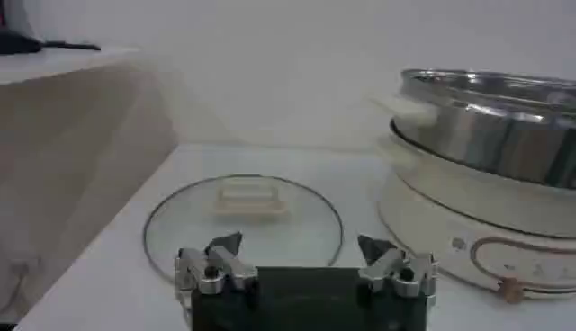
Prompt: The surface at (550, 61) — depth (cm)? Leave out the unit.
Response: 62.2

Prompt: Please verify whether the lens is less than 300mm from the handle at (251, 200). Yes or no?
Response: No.

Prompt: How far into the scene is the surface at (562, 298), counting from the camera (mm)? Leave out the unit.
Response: 337

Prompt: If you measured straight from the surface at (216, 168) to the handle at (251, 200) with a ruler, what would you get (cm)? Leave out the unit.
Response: 21.4

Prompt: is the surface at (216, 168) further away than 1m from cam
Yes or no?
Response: No.

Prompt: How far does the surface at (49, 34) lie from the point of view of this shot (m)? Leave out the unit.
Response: 0.627

